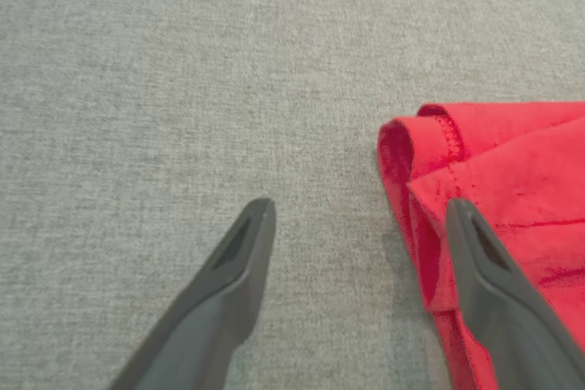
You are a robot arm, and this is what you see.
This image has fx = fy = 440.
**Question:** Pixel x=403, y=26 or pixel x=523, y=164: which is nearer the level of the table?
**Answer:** Pixel x=403, y=26

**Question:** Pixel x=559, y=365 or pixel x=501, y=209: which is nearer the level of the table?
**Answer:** Pixel x=501, y=209

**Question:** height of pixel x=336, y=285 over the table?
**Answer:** 0.0 centimetres

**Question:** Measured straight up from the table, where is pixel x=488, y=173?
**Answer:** 3.0 centimetres

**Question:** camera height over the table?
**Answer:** 12.3 centimetres

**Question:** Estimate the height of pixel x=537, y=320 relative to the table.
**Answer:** 5.7 centimetres

